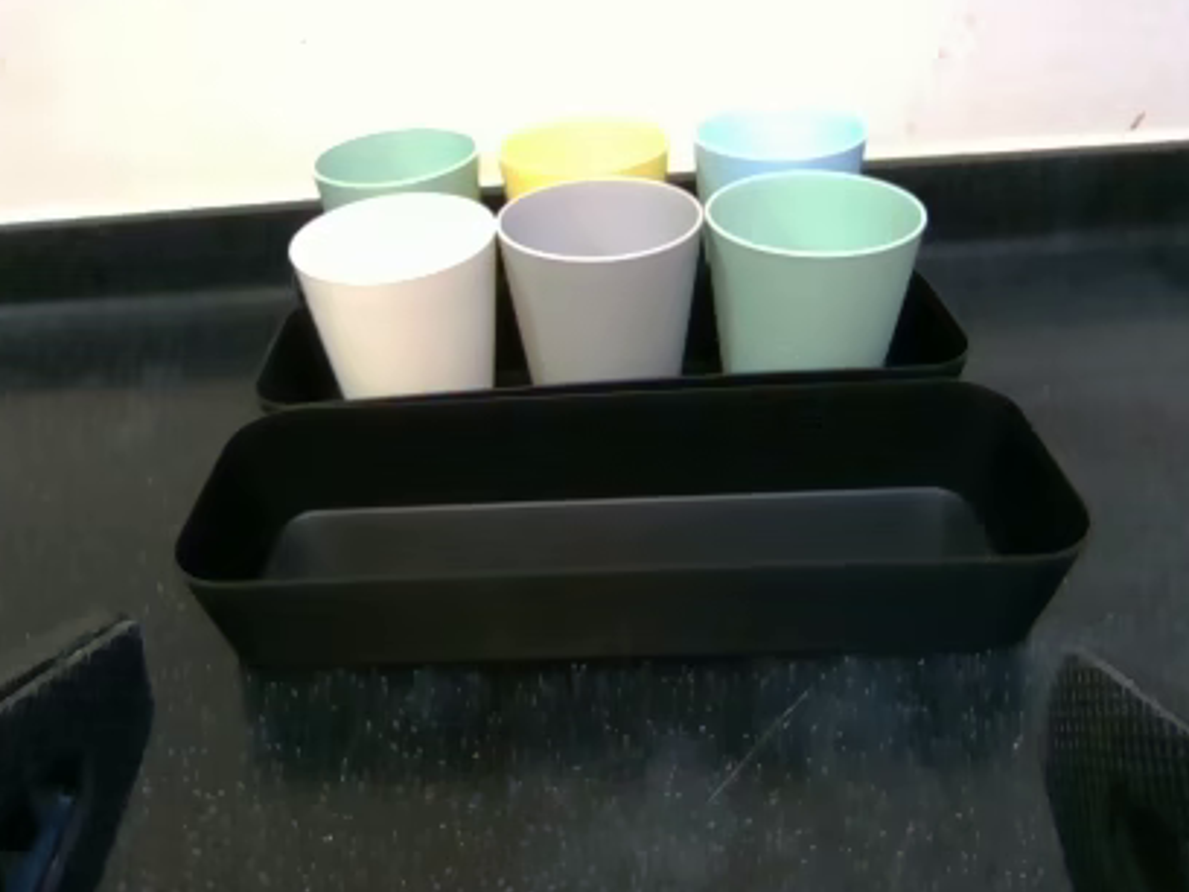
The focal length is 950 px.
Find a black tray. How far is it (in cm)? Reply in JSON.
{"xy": [782, 517], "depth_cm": 32.4}
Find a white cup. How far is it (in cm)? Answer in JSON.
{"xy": [400, 237], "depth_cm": 35.8}
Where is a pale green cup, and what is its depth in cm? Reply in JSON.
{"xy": [782, 263], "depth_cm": 30.3}
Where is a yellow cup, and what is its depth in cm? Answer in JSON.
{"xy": [569, 150], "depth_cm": 42.6}
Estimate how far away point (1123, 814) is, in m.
0.08
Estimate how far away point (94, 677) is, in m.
0.10
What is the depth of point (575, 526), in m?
0.33
